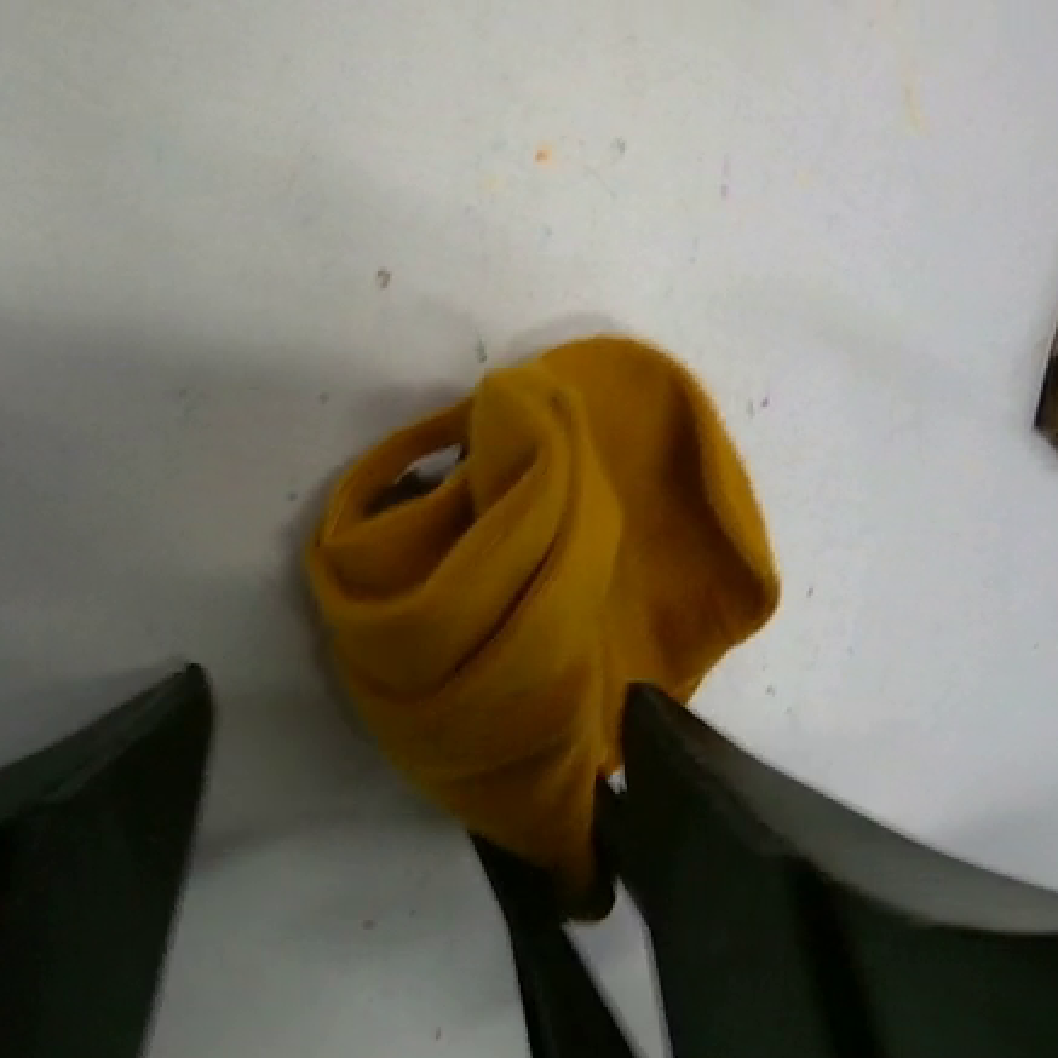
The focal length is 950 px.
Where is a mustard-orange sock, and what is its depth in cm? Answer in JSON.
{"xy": [529, 570], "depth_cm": 13.8}
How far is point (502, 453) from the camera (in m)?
0.146
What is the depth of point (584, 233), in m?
0.189
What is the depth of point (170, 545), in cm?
14.7
